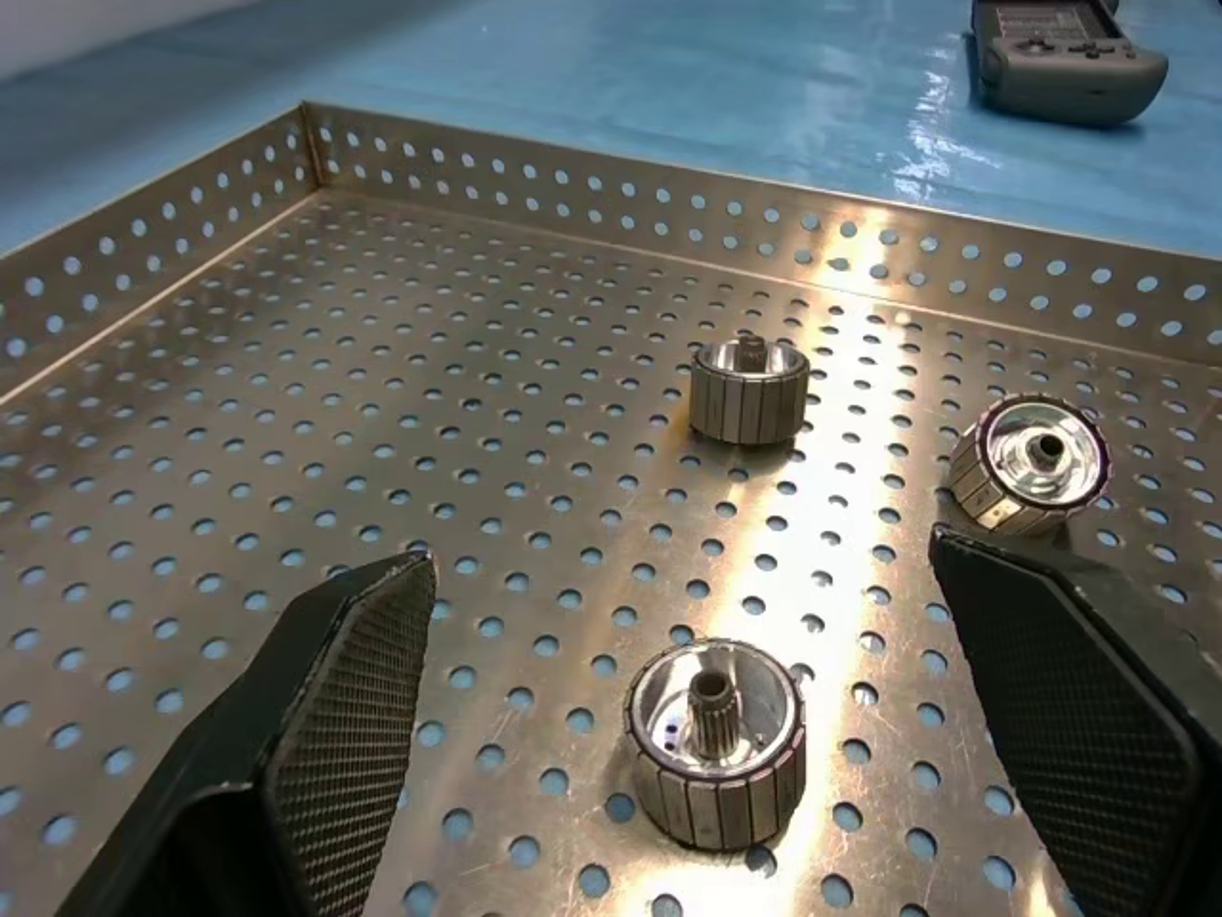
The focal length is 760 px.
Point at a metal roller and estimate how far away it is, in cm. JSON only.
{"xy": [749, 381], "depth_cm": 23.2}
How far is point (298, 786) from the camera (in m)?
0.064
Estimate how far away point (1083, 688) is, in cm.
7.2
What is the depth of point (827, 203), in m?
0.289
